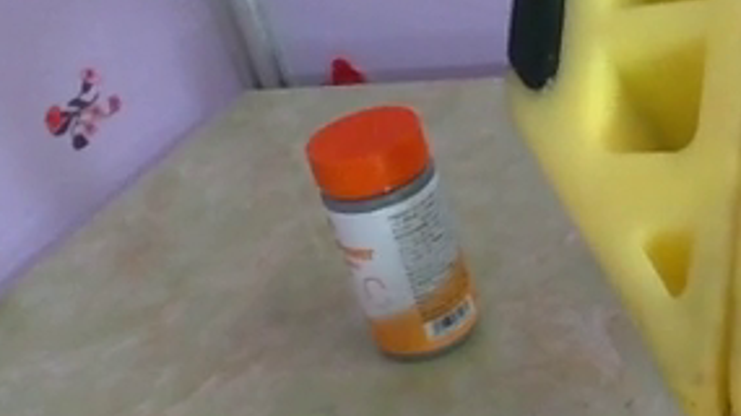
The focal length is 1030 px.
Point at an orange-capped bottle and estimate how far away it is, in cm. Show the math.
Pixel: (396, 235)
Edge pixels: (355, 112), (435, 352)
Size in pixels = √((435 − 355)² + (352 − 112)²) = 253 px
Real size ≈ 11.4 cm
Distance = focal length × real size / size in pixels = 1030 × 11.4 / 253 = 46.4 cm
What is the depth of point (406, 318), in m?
0.471
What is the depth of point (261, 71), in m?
0.868
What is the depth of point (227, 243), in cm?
63.1
